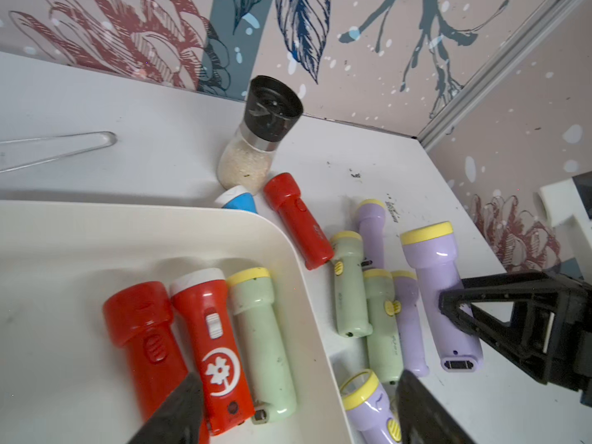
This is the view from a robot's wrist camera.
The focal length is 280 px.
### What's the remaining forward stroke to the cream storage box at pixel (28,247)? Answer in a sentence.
The remaining forward travel before the fingers are even with the cream storage box at pixel (28,247) is 109 millimeters.

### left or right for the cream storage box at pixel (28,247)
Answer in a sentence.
Measured against the claw, the cream storage box at pixel (28,247) lies left.

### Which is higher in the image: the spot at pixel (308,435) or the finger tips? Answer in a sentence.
The finger tips are higher in the image.

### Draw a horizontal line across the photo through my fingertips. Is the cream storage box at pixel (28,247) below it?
No.

